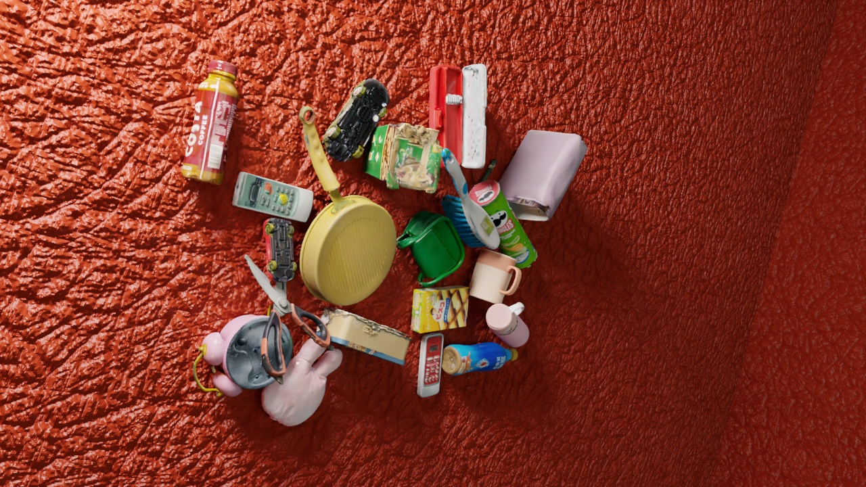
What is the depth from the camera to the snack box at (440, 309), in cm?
130.1
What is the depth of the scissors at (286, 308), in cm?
99.4
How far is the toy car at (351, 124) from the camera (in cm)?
108.0
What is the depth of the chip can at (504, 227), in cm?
135.7
